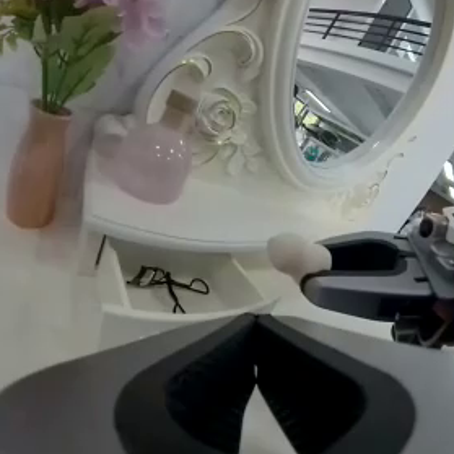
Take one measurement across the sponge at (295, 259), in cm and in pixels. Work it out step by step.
Actual size ≈ 3.4 cm
Opposite edges: (286, 274), (308, 240)
Apparent size = sqrt((308 - 286)^2 + (274 - 240)^2) = 40 px
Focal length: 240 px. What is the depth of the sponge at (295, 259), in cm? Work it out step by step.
Distance from the camera = focal length * actual size / apparent size = 240 * 3.4 / 40 = 20.4 cm
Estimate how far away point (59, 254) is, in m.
0.22
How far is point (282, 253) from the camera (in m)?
0.20
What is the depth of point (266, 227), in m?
0.34
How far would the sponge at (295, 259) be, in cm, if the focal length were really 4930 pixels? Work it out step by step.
Distance from the camera = focal length * actual size / apparent size = 4930 * 3.4 / 40 = 419.1 cm
